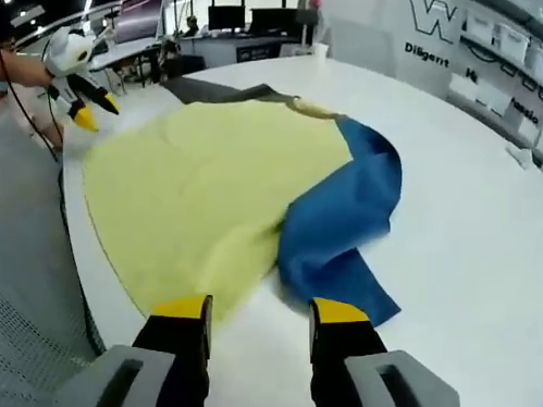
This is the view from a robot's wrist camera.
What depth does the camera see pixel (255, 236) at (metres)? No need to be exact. 0.20 m.
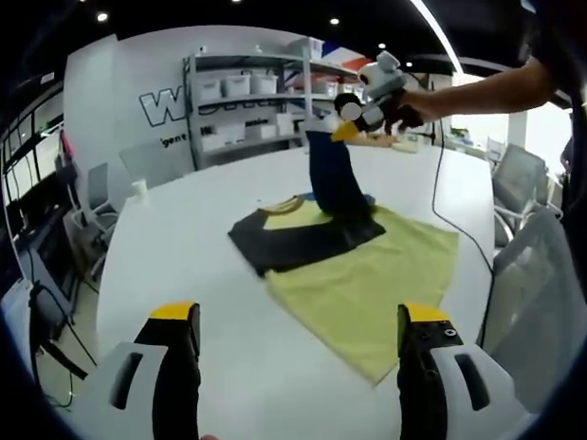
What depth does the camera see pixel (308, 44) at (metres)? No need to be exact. 2.07 m.
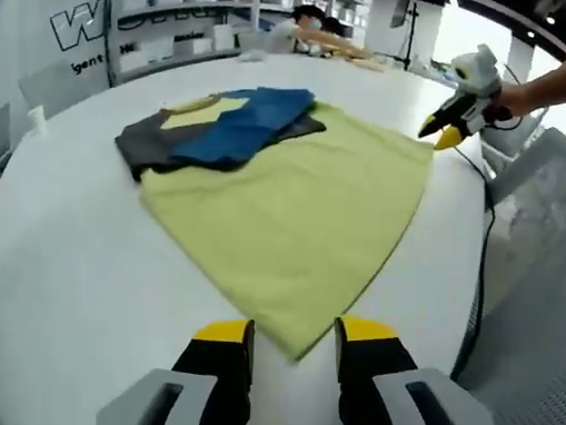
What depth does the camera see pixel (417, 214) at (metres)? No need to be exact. 0.21 m.
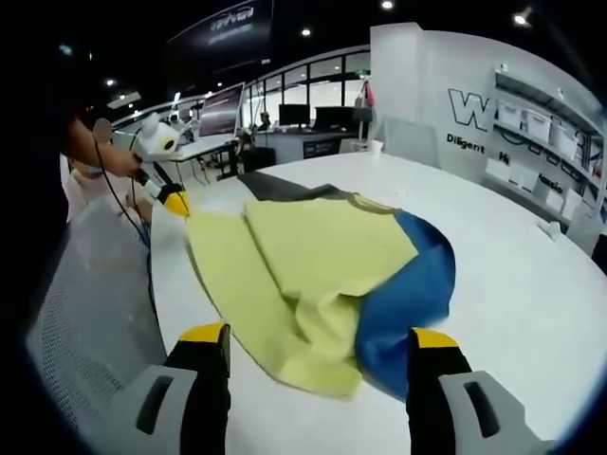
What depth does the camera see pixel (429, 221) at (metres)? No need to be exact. 0.39 m.
